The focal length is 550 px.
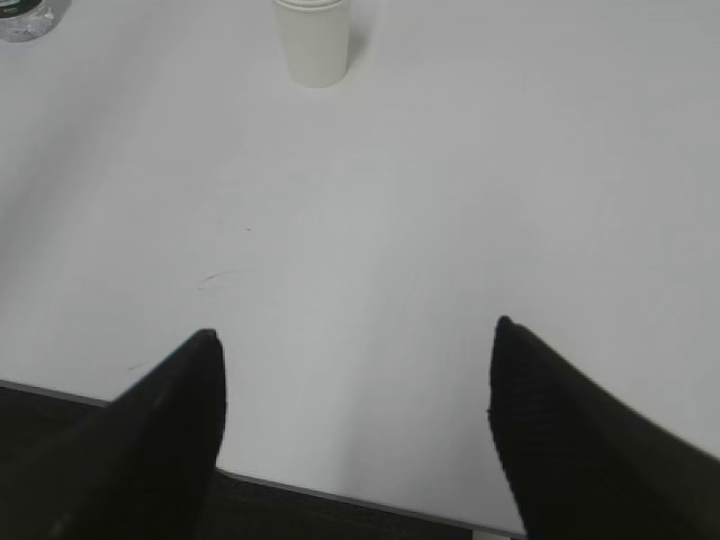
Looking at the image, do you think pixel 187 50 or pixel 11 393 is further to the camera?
pixel 187 50

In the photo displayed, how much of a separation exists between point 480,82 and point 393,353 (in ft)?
0.917

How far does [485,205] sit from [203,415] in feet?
1.130

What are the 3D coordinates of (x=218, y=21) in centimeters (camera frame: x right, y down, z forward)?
(-14.2, -22.6, 55.1)

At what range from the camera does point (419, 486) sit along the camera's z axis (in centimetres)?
30.5

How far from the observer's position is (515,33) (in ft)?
1.791

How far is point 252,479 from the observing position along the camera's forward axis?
1.006 feet

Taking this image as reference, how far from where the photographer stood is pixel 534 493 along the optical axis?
3.90 inches

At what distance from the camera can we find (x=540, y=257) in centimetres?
39.2

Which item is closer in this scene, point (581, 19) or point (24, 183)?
point (24, 183)

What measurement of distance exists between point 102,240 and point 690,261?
1.363ft

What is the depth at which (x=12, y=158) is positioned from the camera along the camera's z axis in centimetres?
44.0

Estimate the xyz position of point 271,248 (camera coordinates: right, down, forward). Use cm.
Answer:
(-6.5, -0.1, 39.5)

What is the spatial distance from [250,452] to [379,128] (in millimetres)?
276

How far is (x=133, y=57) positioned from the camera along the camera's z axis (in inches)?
20.29

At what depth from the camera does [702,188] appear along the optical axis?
1.412 feet

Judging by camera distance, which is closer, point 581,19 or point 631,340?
point 631,340
